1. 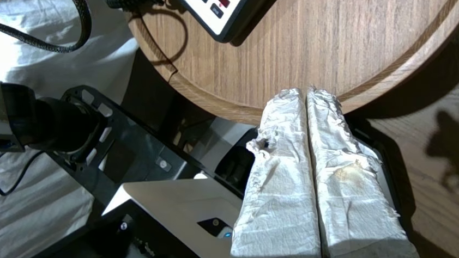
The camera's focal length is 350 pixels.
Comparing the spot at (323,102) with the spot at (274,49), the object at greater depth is the spot at (274,49).
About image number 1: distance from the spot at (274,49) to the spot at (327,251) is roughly 29.3 cm
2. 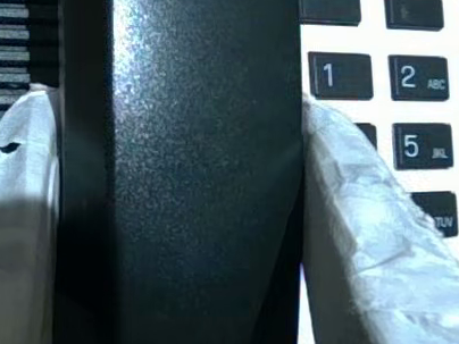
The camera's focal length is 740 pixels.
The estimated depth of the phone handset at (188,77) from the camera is 9.4 cm.
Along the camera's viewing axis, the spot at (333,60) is 16.3 cm out.
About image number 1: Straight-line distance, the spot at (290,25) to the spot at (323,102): 24.1 cm.
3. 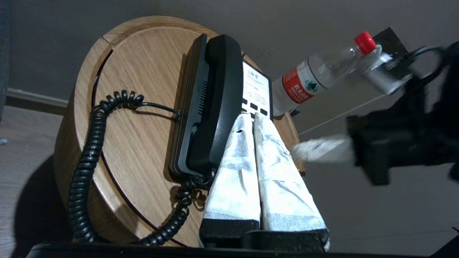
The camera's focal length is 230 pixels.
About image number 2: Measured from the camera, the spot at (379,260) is 8.2 cm away.
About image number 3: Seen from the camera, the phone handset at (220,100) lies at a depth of 27.3 cm.
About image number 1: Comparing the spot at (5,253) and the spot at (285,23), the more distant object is the spot at (5,253).
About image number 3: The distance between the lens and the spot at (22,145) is 65.8 cm.
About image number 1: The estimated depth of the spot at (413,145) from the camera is 81.8 cm.
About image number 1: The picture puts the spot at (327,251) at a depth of 7.1 cm.
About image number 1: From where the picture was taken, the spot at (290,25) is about 33.1 cm away.
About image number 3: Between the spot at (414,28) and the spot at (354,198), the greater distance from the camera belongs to the spot at (354,198).
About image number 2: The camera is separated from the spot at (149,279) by 9.1 cm.
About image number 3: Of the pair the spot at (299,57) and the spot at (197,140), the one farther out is the spot at (299,57).
